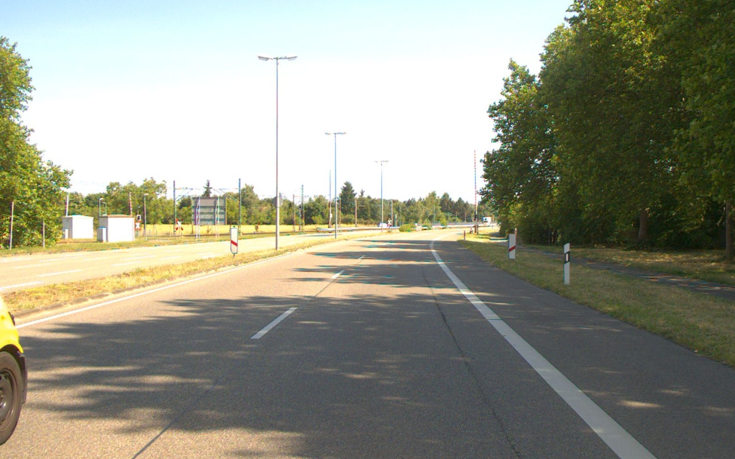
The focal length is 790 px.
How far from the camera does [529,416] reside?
6.31m

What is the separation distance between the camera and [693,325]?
450 inches

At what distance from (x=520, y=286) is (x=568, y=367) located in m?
11.6

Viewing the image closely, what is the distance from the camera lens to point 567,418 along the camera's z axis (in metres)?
6.18

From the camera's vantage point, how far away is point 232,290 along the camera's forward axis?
1863cm

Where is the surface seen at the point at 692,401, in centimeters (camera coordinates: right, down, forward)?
(290, 147, 691)

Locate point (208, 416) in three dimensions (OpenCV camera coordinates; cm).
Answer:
(-128, 143, 643)

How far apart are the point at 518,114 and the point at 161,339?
182 feet

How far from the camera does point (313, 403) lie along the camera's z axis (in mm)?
6917

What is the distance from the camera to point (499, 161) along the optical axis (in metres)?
61.9

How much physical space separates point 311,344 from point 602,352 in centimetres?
365

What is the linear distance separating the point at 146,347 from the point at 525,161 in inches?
2108

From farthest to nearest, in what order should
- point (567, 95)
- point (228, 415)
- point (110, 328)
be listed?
point (567, 95) → point (110, 328) → point (228, 415)

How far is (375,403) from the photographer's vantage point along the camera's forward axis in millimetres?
6913

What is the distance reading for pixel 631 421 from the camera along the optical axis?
6.30 meters

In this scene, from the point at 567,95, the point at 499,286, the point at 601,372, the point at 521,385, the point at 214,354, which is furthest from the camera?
the point at 567,95

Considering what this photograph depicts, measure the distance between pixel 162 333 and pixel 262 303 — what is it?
4.37 meters

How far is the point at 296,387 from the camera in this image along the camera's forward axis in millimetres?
7603

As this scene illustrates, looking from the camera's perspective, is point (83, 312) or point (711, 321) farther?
point (83, 312)

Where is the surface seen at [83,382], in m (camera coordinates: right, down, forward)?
(-2.75, 1.41, 7.82)

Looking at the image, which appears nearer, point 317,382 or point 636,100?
point 317,382

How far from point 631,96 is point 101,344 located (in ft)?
99.2

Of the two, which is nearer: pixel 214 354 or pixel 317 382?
pixel 317 382
